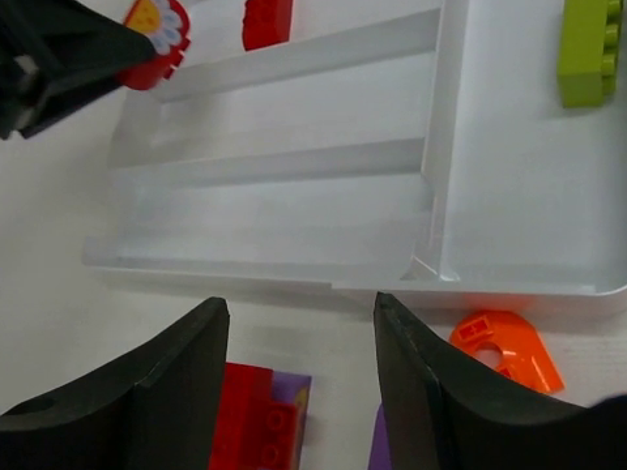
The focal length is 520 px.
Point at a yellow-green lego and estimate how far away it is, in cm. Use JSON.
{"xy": [587, 63], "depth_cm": 23.5}
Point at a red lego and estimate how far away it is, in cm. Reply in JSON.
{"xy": [268, 17], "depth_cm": 37.7}
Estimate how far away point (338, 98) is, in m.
0.343
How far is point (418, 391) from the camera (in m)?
0.083
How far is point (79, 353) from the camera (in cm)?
40.1
